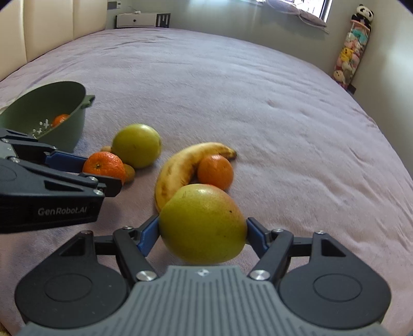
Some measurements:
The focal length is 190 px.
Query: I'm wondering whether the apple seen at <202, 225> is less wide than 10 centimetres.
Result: Yes
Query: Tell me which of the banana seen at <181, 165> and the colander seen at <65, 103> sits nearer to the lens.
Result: banana
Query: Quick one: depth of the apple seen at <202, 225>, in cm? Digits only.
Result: 11.3
